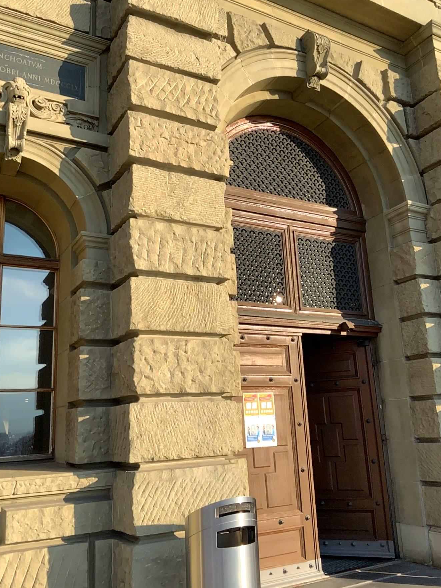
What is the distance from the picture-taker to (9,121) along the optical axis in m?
4.70

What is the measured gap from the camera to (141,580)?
377cm

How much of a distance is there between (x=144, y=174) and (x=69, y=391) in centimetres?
197

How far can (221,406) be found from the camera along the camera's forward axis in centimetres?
444

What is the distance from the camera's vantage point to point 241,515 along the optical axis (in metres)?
3.56

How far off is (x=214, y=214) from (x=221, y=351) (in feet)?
4.17

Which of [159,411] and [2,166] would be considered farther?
[2,166]

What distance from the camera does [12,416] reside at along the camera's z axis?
16.3 feet

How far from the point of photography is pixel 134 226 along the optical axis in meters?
4.50

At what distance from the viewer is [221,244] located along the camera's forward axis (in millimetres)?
4845

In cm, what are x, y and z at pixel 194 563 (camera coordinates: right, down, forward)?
(-19, 191, 376)

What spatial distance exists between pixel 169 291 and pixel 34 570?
7.69 feet

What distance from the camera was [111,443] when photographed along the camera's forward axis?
4.44 m

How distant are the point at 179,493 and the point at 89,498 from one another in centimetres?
72

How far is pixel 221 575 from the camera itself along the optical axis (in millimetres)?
3385

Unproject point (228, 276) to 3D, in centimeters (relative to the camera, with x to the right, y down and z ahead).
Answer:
(8, -16, 479)

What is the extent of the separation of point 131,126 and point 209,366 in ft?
7.27

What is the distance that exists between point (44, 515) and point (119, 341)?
145cm

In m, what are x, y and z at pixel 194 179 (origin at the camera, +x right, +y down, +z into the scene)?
(-0.24, -1.05, 4.88)
